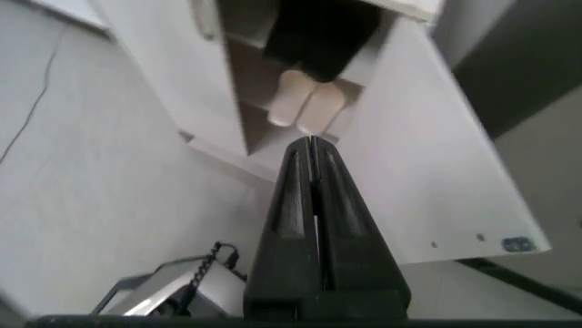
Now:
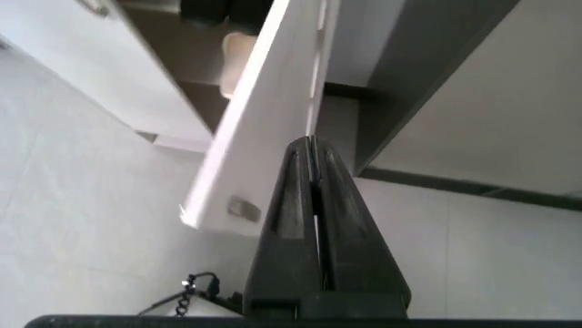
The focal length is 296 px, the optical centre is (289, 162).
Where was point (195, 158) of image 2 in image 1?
[219, 166]
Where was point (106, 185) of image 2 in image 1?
[136, 171]
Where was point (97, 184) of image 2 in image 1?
[128, 168]
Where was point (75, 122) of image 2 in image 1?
[124, 110]
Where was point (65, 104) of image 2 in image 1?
[120, 92]
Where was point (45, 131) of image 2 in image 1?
[95, 111]
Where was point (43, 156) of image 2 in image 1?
[87, 132]
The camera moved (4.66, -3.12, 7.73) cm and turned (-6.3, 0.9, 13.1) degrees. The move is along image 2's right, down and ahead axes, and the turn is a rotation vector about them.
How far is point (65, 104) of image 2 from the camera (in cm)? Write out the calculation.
Match in image 1: (120, 92)
Lens distortion: small
Without the rotation = (120, 92) rotated by (6.3, -0.9, -13.1) degrees = (94, 99)
Disparity in x = 94 - 65 = 29 px
Pixels from centre = 94 - 289 = -195 px
Depth = (focal length × move right - pixels from centre × move ahead) / disparity = (296 × 4.66 - (-195) × 7.73) / 29 = (1379.36 - (-1507.35)) / 29 = 2886.71 / 29 = 99.5 cm
